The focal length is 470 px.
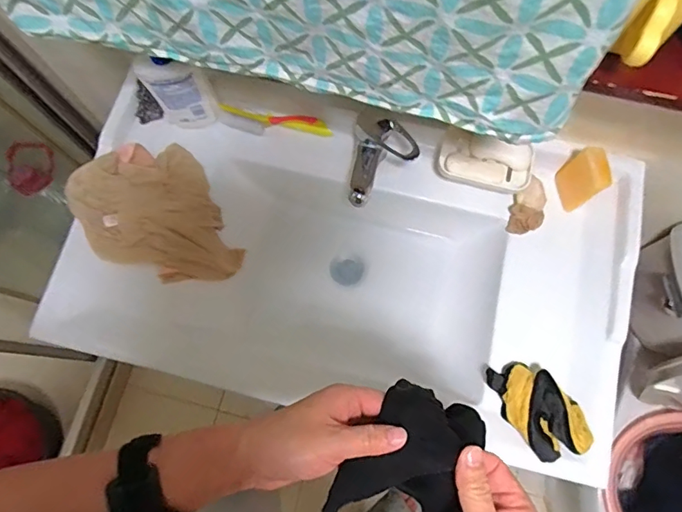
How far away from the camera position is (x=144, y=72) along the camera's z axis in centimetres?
65.8

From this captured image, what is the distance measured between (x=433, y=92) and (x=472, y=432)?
29.6 centimetres

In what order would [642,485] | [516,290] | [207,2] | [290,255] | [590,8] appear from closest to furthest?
[590,8] → [207,2] → [516,290] → [290,255] → [642,485]

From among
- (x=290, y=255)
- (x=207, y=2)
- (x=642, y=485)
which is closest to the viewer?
(x=207, y=2)

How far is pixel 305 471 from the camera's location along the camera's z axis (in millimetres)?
361

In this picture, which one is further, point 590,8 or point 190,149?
point 190,149

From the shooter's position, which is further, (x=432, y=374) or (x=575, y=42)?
(x=432, y=374)

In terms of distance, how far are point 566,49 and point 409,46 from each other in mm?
113

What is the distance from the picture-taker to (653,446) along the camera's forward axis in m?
1.06

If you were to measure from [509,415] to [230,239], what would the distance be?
52.6 cm

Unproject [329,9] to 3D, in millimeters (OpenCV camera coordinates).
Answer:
(-9, -189, 364)

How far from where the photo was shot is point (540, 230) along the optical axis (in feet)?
2.36

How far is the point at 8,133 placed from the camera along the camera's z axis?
124.0 cm

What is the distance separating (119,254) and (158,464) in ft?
1.39

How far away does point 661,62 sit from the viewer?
420 mm

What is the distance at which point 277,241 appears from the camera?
83.9cm

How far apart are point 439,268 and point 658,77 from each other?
1.431 feet

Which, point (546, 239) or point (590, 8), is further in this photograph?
point (546, 239)

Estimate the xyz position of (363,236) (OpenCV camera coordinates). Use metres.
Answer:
(0.039, -0.035, 0.832)

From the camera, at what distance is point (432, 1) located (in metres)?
0.32

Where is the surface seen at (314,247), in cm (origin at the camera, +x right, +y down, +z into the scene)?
(-4.6, -1.5, 84.0)

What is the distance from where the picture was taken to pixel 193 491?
0.35 m

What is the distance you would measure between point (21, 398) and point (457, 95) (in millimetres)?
1527
